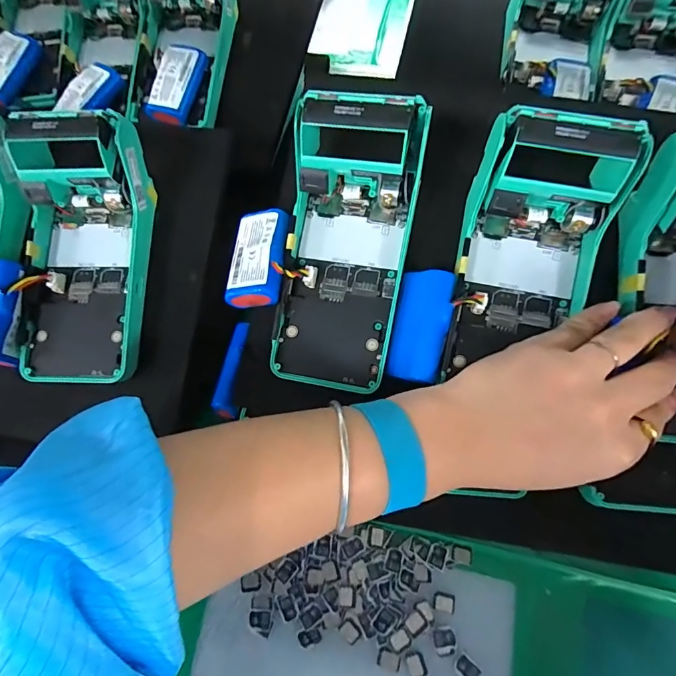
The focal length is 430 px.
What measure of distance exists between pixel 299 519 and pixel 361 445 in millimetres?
45

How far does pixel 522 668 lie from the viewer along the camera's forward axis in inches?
10.64

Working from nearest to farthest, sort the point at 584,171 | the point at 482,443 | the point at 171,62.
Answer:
the point at 482,443, the point at 584,171, the point at 171,62

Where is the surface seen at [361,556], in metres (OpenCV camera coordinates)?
(0.015, 0.150, 0.290)

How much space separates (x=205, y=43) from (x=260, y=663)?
1.738 ft

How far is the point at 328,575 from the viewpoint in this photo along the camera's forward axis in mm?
286

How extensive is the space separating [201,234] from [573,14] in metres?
0.364

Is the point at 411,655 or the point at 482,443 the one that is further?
the point at 411,655

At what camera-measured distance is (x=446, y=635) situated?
27.4cm

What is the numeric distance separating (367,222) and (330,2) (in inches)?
19.18

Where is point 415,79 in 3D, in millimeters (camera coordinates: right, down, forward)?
(68, -231, 393)

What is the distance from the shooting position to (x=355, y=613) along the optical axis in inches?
10.92

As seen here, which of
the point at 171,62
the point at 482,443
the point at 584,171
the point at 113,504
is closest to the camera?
the point at 113,504

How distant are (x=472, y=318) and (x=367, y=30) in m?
0.508

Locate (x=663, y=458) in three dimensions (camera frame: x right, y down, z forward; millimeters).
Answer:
(200, 75, 275)

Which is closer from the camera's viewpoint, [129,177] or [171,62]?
[129,177]

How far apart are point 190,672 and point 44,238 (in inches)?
12.29

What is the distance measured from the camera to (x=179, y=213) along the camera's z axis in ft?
1.041

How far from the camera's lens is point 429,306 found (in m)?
0.258

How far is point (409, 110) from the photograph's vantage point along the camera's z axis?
0.233 meters

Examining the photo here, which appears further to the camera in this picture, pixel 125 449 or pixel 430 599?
pixel 430 599

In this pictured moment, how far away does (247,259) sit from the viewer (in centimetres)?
27.4

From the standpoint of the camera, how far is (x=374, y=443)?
0.205 meters
